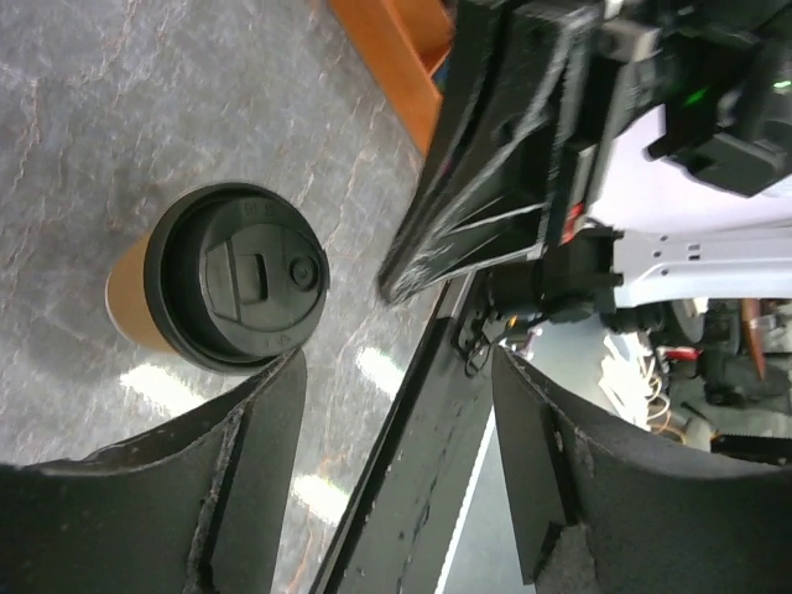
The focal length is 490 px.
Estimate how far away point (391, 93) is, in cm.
46.5
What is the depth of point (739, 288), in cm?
41.3
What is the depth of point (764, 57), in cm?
21.1
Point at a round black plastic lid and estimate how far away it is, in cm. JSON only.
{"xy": [238, 271], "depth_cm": 20.5}
